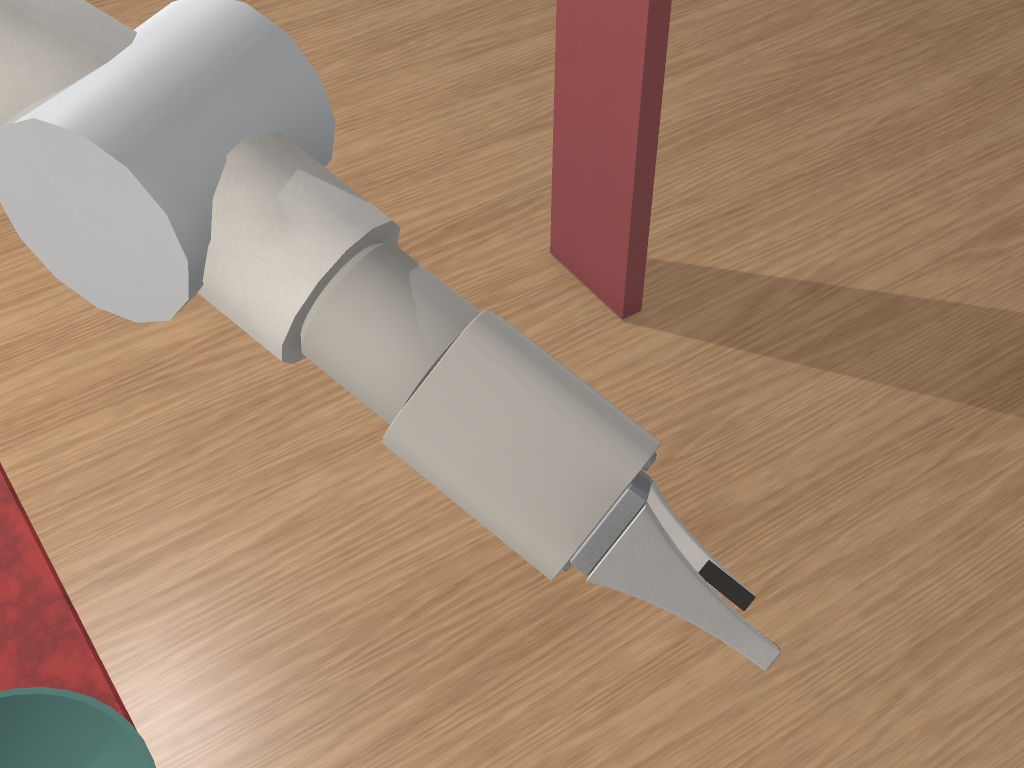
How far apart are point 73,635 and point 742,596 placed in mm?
311

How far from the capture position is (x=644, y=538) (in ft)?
0.982

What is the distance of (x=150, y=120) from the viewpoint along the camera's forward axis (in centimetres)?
35.0

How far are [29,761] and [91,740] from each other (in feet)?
0.091

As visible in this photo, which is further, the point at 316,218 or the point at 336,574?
the point at 336,574

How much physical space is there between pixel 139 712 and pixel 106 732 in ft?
3.227

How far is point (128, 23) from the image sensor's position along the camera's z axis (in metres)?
2.474

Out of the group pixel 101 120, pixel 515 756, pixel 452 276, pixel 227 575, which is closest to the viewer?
pixel 101 120

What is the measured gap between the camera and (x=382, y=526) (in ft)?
5.269

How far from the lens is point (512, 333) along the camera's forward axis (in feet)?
1.142

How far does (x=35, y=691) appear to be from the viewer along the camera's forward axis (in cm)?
50.9

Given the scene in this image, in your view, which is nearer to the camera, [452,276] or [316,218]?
[316,218]

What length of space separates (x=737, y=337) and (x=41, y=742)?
57.21 inches

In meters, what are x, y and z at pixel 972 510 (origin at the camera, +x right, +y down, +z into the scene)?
(0.597, 0.164, 1.622)

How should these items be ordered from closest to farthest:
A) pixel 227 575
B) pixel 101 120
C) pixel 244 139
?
pixel 101 120 → pixel 244 139 → pixel 227 575

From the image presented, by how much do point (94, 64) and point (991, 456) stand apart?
1.541m

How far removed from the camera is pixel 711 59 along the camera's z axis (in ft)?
7.802

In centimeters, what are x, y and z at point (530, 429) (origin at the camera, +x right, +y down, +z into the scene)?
(0.5, 1.2, 34.0)

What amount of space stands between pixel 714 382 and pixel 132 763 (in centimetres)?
137.1

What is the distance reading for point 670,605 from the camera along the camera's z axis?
0.304 meters

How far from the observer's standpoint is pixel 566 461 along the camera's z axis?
33.8cm

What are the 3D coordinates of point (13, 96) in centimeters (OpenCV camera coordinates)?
(-14.4, -8.3, 36.1)

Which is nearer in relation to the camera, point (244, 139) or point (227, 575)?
point (244, 139)
